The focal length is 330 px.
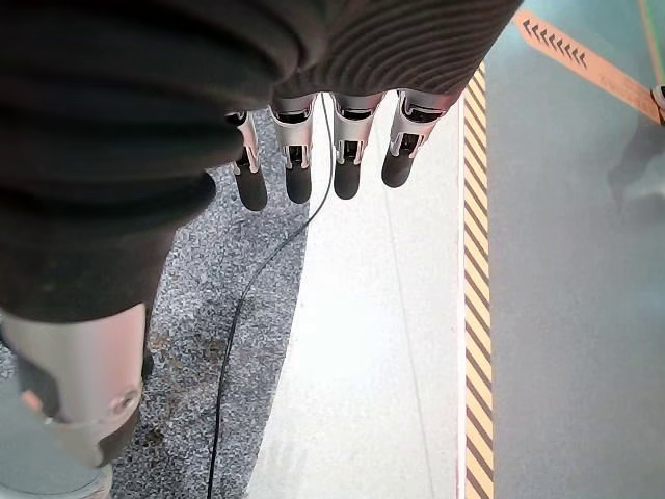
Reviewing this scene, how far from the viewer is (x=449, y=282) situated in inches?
31.85

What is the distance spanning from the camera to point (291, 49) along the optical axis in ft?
0.210

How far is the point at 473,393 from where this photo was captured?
762 mm

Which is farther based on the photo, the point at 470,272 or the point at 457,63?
the point at 470,272

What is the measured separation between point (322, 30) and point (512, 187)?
1105mm

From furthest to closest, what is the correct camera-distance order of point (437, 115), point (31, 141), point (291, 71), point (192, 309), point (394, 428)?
point (394, 428) → point (192, 309) → point (437, 115) → point (291, 71) → point (31, 141)

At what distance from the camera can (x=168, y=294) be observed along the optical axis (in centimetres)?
54.4

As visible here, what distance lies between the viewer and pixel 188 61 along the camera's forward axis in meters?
0.048

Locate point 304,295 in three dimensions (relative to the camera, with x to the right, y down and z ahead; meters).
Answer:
(-0.028, 0.056, 0.646)

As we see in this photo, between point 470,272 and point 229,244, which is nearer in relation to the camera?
point 229,244

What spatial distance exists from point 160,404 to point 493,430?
71.4cm

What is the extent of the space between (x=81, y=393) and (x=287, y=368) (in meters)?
0.564

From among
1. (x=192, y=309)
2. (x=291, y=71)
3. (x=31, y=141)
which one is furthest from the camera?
(x=192, y=309)

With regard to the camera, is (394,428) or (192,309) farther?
(394,428)

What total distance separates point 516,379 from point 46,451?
3.027 ft

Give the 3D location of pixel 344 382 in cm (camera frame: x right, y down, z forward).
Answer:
(5.0, 22.4, 64.3)

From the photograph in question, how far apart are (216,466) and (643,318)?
1.318 metres

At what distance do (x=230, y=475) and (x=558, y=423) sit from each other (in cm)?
81.0

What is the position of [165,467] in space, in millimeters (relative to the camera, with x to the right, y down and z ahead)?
(-236, 306, 505)

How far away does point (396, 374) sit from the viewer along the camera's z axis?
693 millimetres

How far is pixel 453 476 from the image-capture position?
0.699 m

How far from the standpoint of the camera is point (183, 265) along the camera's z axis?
1.846 feet

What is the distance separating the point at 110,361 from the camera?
0.203 feet
